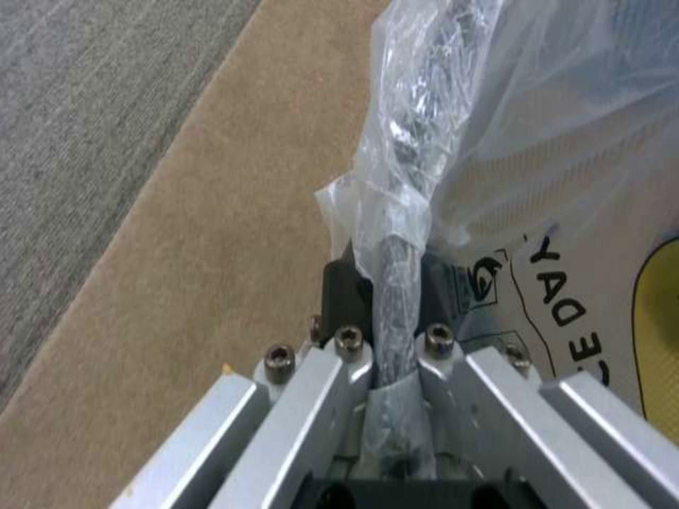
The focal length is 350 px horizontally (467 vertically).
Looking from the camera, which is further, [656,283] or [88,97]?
[88,97]

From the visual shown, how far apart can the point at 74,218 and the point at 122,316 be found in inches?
4.95

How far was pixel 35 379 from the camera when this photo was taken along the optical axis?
13.89 inches

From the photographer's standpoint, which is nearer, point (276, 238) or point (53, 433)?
point (53, 433)

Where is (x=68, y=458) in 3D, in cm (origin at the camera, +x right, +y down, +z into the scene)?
(-26.6, 14.8, 33.4)

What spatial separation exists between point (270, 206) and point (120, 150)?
0.706 feet

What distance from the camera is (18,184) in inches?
16.93

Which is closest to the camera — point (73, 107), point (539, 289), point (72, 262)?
point (539, 289)

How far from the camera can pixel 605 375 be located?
214mm

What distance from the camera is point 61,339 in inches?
14.55

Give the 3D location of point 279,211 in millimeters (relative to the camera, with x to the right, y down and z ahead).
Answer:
(-84, -46, 471)

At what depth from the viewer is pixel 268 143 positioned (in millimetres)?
508

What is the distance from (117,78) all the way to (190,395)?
0.385 metres

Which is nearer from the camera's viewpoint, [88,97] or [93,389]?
[93,389]

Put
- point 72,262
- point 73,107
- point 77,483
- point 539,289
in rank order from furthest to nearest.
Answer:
point 73,107 > point 72,262 > point 77,483 > point 539,289

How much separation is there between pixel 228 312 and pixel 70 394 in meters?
0.167

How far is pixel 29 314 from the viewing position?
0.379 meters

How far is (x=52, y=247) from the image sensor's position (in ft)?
1.342

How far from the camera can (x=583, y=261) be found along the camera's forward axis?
212mm

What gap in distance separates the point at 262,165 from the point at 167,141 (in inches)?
5.42

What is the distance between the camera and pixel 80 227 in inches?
16.68

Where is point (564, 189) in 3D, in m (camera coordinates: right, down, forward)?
(0.134, -0.030, 0.206)

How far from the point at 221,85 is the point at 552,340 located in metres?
0.506
